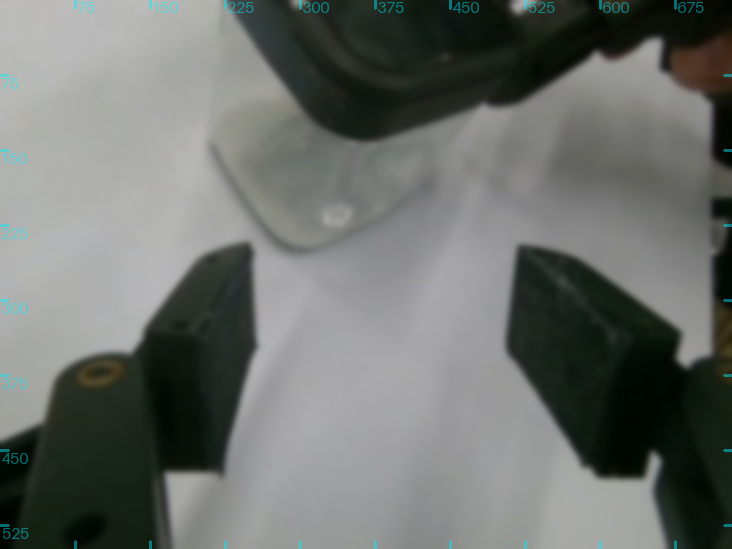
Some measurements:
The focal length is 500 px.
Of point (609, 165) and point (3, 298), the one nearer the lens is point (3, 298).
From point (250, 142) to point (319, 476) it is 4 in.
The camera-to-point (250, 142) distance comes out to 7 in.
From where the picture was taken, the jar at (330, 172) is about 6 in away.
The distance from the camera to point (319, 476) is 6 in.
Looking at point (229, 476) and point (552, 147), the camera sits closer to point (229, 476).
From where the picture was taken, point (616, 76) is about 13 in away.
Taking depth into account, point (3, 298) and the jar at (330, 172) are 4 in apart.
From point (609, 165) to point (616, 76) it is 3 in.
